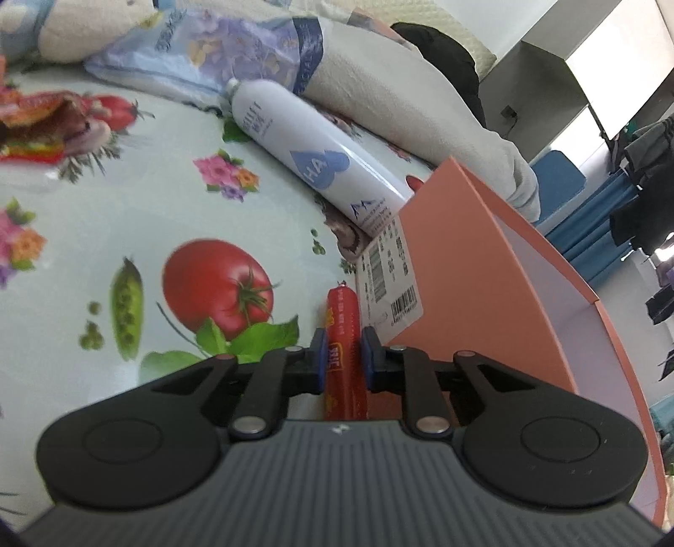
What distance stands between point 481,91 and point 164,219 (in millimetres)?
2131

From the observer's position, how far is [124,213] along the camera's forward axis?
156mm

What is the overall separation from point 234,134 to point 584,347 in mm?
497

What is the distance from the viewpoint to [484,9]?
131.5cm

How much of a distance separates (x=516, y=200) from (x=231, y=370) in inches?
35.84

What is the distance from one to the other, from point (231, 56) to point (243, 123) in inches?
3.60

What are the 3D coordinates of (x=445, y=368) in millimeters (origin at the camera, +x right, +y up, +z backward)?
(32, -33, -88)

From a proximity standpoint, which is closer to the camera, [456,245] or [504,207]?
[456,245]

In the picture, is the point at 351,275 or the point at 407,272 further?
the point at 351,275

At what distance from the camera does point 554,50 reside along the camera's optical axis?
1158 mm

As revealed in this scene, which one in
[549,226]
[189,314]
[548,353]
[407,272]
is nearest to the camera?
[548,353]

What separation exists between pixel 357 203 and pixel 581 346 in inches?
14.14

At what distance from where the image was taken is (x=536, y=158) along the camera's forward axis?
1583 mm

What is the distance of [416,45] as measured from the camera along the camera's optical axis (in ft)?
3.027

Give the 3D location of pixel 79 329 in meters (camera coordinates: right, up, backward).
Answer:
(-0.122, -0.032, -0.104)

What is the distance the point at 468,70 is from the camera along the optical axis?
92.0cm

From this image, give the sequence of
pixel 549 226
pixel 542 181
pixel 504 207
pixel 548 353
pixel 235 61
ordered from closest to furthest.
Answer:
pixel 548 353, pixel 504 207, pixel 235 61, pixel 542 181, pixel 549 226

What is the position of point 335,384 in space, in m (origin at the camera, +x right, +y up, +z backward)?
(-0.003, -0.053, -0.125)

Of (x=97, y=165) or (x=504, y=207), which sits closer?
(x=97, y=165)

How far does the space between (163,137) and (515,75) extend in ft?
7.194

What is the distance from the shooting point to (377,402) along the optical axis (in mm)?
133

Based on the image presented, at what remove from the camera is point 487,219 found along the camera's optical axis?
0.144 metres

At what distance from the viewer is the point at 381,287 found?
209 millimetres
